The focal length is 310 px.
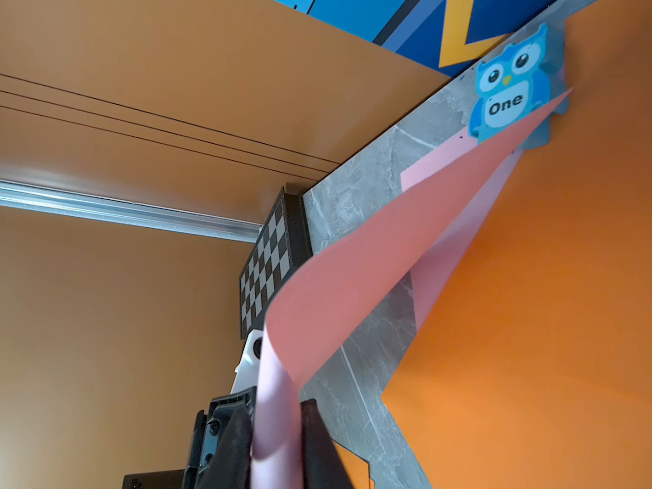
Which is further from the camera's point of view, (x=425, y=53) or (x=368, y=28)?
(x=425, y=53)

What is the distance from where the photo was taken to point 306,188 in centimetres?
59.0

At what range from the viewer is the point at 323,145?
1.481 ft

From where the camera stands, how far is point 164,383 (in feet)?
2.241

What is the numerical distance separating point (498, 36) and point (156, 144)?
433 millimetres

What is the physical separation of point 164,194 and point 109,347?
0.355 meters

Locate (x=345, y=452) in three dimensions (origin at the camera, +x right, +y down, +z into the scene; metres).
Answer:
(0.020, 0.225, 0.365)

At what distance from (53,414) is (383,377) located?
0.709m

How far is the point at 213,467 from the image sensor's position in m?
0.067

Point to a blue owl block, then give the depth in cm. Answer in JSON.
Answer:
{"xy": [508, 88], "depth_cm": 24.0}

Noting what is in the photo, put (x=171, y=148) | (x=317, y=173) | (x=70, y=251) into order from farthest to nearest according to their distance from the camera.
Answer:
(x=70, y=251) > (x=317, y=173) > (x=171, y=148)

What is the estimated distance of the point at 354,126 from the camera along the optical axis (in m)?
0.409

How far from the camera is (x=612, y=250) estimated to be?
19.5 centimetres

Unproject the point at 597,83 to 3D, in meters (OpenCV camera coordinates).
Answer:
(0.157, -0.089, 0.214)

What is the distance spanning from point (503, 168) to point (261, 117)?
0.880 feet

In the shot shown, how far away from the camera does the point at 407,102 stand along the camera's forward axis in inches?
14.59

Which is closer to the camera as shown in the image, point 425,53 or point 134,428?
point 425,53

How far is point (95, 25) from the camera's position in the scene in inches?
9.92
